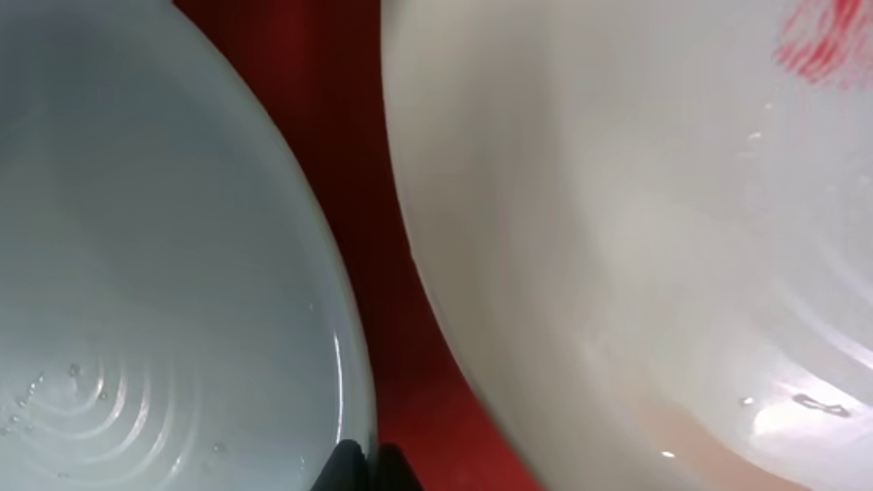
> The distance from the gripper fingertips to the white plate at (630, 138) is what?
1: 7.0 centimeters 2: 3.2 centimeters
1: 7.0 centimeters
